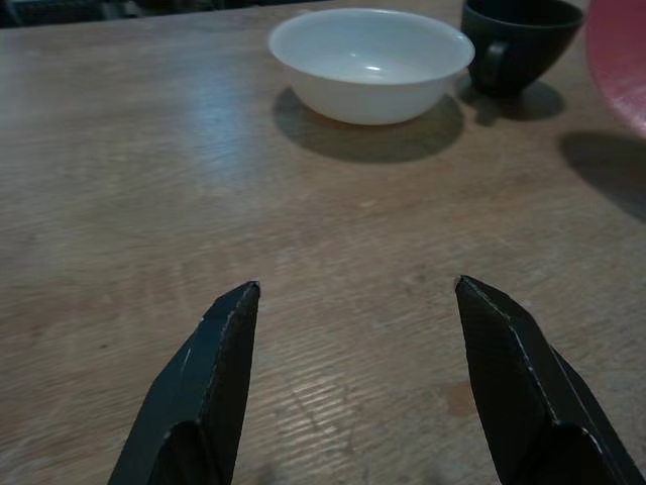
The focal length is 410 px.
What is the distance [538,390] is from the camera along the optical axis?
0.228ft

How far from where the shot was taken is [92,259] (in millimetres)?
222

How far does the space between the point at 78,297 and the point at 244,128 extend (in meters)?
0.175

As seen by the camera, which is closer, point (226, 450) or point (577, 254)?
point (226, 450)

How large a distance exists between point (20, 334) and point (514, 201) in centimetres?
28.8

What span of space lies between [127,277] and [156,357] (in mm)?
52

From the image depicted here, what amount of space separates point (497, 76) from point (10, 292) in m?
0.370

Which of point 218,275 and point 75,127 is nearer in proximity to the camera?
point 218,275

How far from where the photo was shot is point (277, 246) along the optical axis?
23.5 cm

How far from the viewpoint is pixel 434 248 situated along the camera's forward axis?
0.789 ft

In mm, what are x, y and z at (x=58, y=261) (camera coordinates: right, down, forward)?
(-147, 10, 220)

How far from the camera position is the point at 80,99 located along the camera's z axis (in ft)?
1.147

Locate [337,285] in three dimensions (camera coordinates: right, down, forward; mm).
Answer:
(4, 22, 219)

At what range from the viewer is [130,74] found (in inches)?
15.13

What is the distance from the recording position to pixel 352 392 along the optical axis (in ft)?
0.588

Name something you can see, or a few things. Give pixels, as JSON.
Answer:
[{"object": "bowl", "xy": [370, 63]}]

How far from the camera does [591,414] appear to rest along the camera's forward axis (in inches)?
2.56

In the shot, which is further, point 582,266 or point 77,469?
point 582,266
